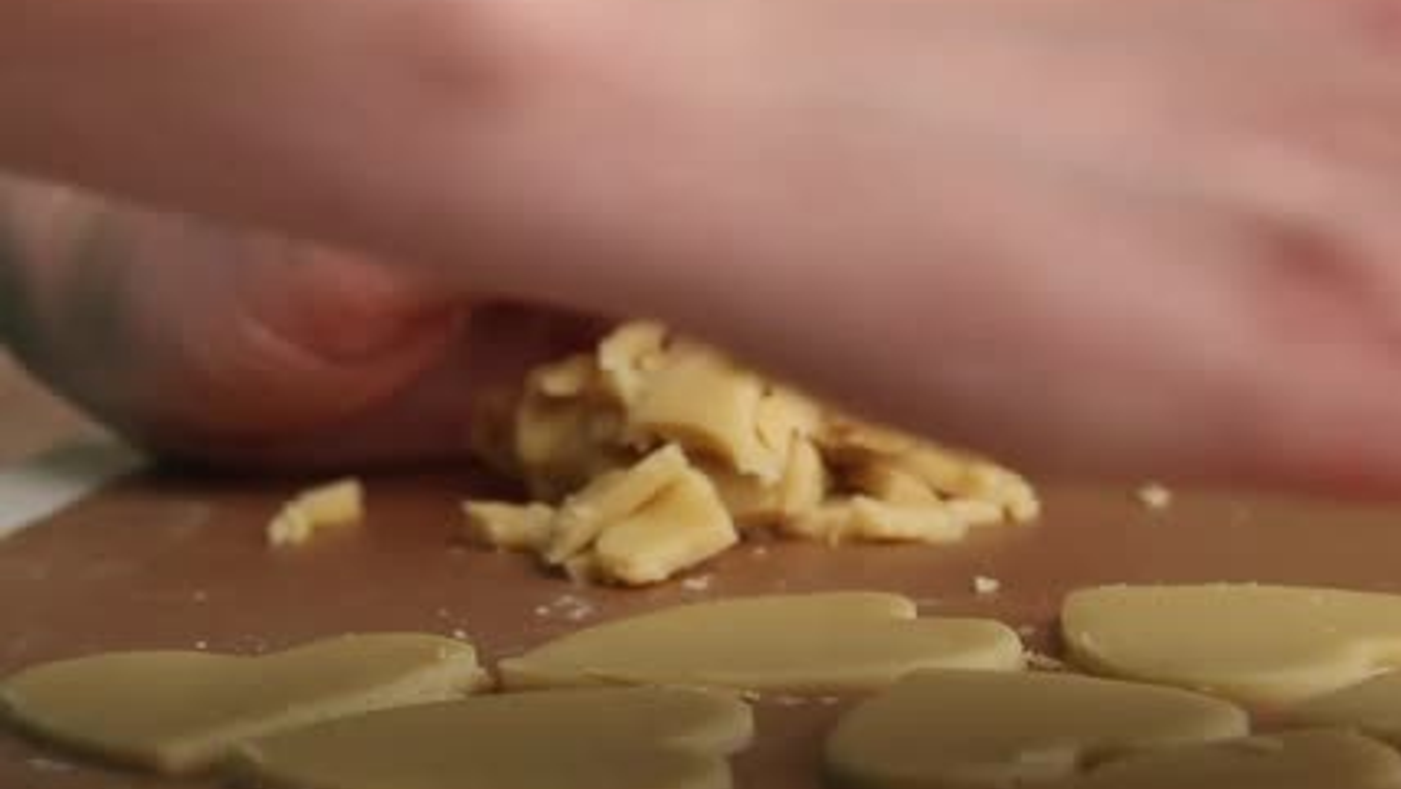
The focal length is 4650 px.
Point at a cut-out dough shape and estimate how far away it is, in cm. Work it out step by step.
Pixel: (770, 646)
Endpoints: (502, 666), (1013, 633)
Size in pixels = √((1013 − 502)² + (666 − 633)²) = 512 px
True size ≈ 6.8 cm
Depth = focal length × true size / size in pixels = 4650 × 6.8 / 512 = 61.8 cm
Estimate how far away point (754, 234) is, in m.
0.471
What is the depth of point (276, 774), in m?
0.566
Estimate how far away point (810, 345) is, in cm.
47.5
